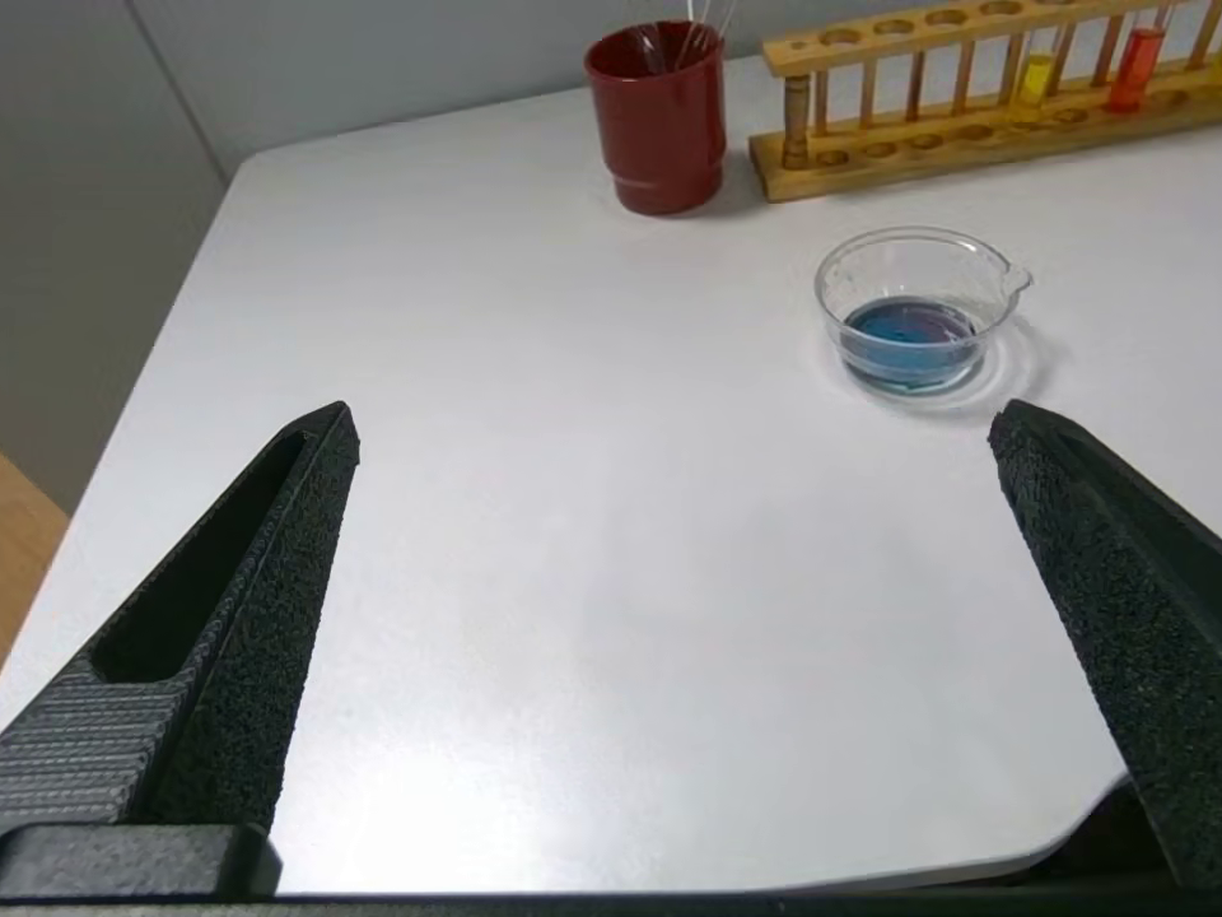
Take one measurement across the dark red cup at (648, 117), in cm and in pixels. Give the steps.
True size ≈ 7.2 cm
Endpoints: (599, 119), (722, 116)
Apparent size = √((722 - 599)² + (119 - 116)²) = 123 px
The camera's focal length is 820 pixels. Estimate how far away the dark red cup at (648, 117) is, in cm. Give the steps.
Depth = focal length · true size / apparent size = 820 · 7.2 / 123 = 48.0 cm
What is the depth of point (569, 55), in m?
0.650
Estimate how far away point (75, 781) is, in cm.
6.7
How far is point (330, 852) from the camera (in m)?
0.279
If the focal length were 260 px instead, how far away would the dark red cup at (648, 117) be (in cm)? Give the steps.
Depth = focal length · true size / apparent size = 260 · 7.2 / 123 = 15.2 cm
